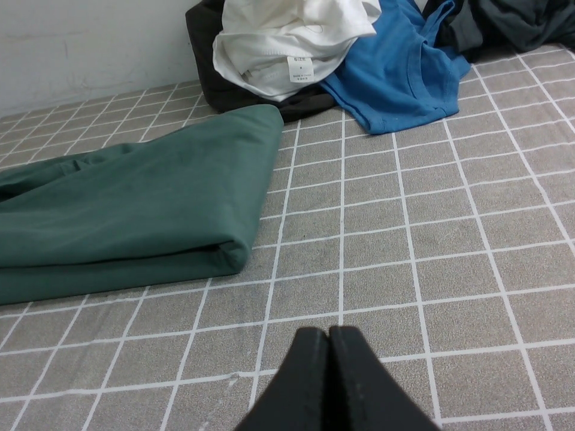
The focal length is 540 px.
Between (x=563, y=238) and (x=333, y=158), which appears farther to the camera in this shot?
(x=333, y=158)

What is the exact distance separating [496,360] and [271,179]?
0.271 meters

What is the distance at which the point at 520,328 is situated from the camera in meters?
0.294

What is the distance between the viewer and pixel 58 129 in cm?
76.5

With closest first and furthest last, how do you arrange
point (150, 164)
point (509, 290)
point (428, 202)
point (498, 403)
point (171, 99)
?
point (498, 403), point (509, 290), point (428, 202), point (150, 164), point (171, 99)

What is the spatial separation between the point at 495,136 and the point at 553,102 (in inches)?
3.05

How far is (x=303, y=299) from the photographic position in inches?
13.84

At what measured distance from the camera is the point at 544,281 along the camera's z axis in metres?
0.318

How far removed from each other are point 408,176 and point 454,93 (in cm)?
15.4

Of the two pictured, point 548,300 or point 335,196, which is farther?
point 335,196

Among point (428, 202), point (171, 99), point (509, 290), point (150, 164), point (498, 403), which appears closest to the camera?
point (498, 403)

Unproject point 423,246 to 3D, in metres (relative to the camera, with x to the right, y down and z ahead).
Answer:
(0.093, 0.021, 0.369)

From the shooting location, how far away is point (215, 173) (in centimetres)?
44.8

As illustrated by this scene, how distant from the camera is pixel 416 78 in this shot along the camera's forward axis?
559 millimetres

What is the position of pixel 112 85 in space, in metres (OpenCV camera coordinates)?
(-0.260, -0.193, 0.829)

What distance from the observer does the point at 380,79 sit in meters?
0.566

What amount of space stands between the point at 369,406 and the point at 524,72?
56.5 cm

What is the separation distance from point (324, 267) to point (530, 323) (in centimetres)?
13.7

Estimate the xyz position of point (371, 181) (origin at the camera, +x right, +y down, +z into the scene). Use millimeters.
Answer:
(70, -29, 454)

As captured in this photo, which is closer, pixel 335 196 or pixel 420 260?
pixel 420 260

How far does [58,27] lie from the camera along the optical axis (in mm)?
782

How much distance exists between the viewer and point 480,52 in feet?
2.063

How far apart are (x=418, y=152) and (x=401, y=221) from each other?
4.08 inches
